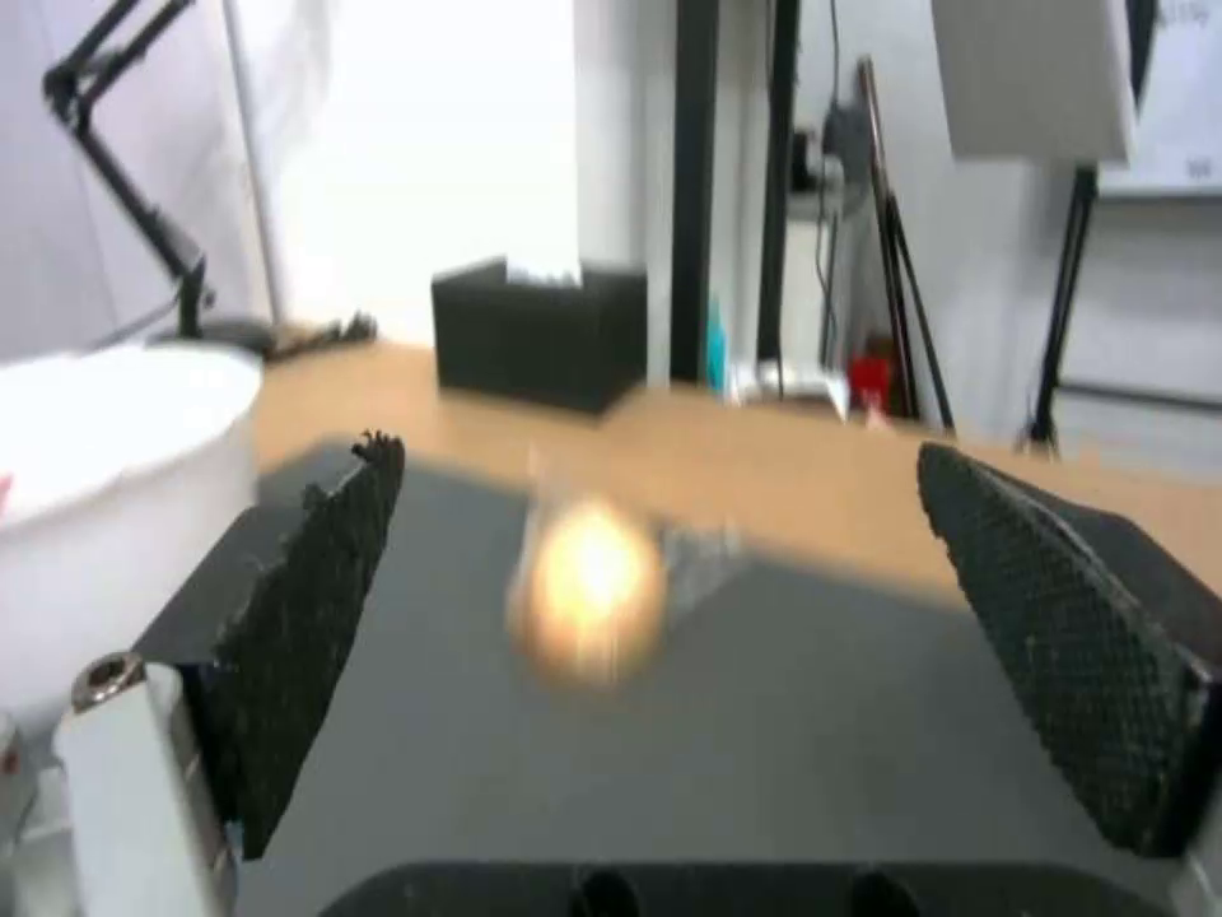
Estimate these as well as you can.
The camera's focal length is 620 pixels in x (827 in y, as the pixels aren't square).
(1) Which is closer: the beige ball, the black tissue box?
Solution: the beige ball
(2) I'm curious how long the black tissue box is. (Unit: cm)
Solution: 22.3 cm
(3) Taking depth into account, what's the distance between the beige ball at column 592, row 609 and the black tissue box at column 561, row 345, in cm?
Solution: 32.2 cm
